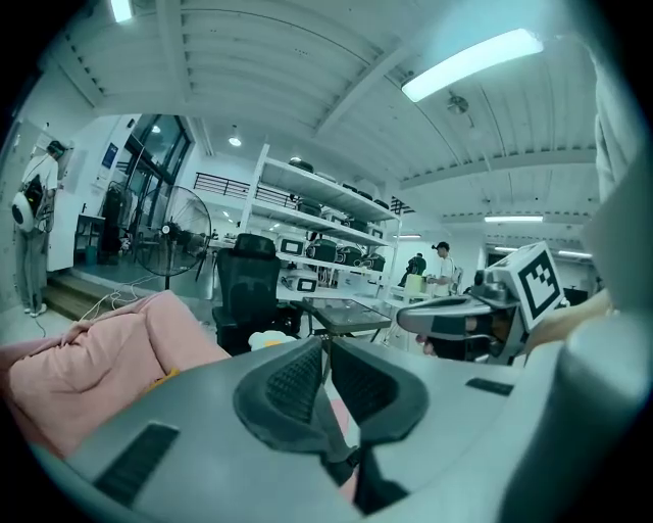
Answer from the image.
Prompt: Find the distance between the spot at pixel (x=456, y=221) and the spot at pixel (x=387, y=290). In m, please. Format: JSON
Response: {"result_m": 3.28}

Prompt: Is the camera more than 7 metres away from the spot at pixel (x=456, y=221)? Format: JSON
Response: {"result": false}

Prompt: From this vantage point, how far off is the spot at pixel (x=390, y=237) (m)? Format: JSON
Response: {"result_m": 5.75}

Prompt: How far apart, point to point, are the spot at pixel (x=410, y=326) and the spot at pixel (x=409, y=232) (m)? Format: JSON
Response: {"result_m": 5.92}

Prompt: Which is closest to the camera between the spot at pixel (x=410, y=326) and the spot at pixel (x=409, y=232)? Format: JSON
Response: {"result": "spot at pixel (x=410, y=326)"}

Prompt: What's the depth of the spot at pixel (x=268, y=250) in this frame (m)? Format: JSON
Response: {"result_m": 1.20}

